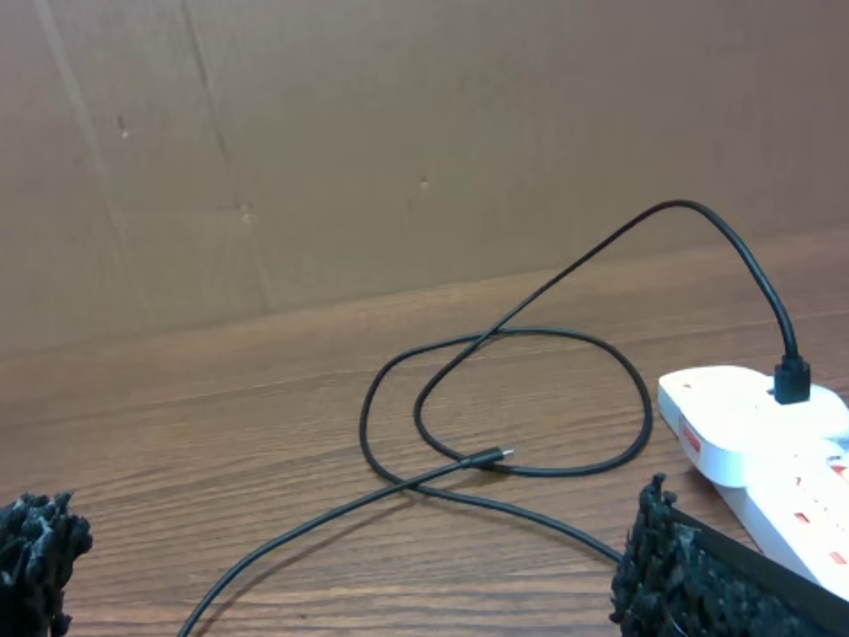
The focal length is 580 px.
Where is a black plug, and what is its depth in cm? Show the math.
Position in the image: (793, 369)
Endpoints: (792, 355), (792, 403)
Size in the image = 403 − 355 = 48 px
Real size ≈ 2.4 cm
Depth = focal length × real size / size in the image = 580 × 2.4 / 48 = 29.0 cm
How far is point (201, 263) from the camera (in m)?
0.65
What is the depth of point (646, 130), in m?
0.55
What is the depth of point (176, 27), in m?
0.54
